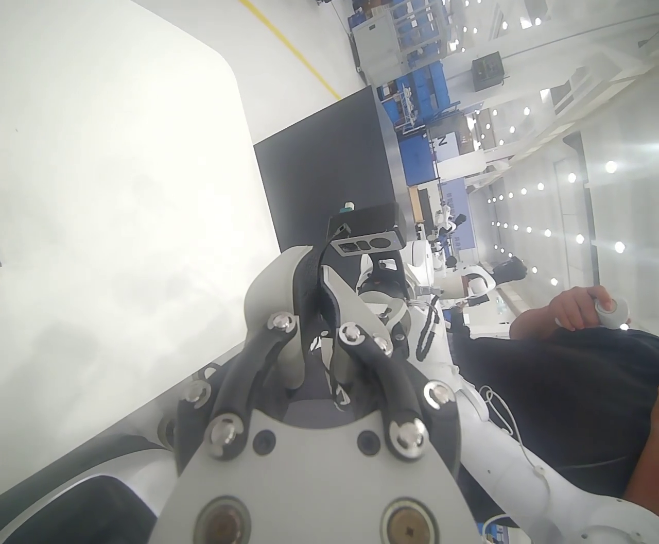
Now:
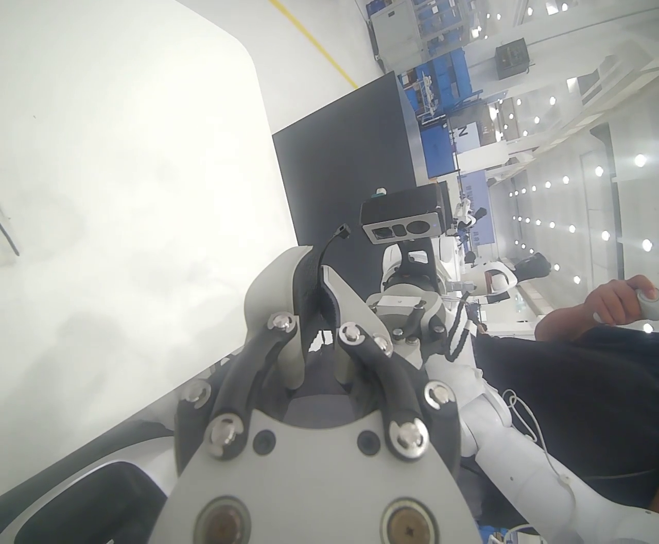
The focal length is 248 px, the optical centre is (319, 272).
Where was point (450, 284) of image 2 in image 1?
[419, 289]
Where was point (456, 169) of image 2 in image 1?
[436, 177]
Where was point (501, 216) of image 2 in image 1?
[480, 221]
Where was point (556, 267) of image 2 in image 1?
[534, 269]
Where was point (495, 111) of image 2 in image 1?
[473, 121]
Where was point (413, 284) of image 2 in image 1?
[382, 291]
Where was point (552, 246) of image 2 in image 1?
[529, 250]
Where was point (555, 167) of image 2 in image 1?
[530, 174]
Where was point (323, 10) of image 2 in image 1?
[306, 22]
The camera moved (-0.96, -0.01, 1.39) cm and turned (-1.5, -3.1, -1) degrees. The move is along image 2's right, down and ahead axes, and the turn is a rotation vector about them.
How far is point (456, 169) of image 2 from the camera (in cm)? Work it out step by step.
Match in image 1: (436, 177)
Lens distortion: small
Corrected for the turn = (436, 177) rotated by (1.5, 3.1, 1) degrees = (456, 169)
Parallax in x = 456 - 456 = 0 px, too small to triangulate
Depth ~ 545.5 cm
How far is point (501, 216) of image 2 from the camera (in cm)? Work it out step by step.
Match in image 1: (480, 221)
Lens distortion: small
Corrected for the turn = (480, 221) rotated by (1.5, 3.1, 1) degrees = (502, 215)
Parallax in x = 502 - 501 = 1 px, too small to triangulate
Depth ~ 575.1 cm
